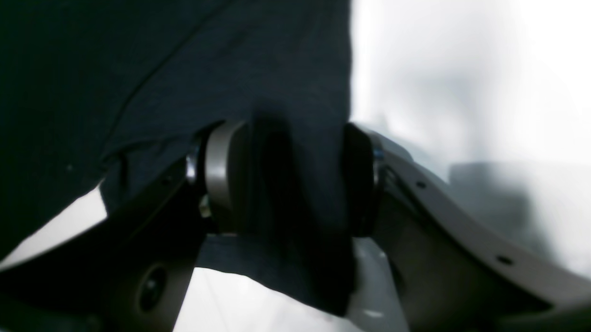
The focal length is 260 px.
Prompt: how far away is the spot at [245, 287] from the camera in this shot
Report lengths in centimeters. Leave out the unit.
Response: 16.5

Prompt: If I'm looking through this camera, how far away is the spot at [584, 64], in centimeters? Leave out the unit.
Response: 8.0

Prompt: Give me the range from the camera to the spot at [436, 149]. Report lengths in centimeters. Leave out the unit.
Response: 10.4

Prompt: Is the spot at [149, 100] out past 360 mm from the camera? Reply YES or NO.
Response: NO

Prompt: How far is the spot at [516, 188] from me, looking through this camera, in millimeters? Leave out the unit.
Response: 95

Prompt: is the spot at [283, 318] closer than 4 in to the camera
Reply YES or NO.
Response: NO

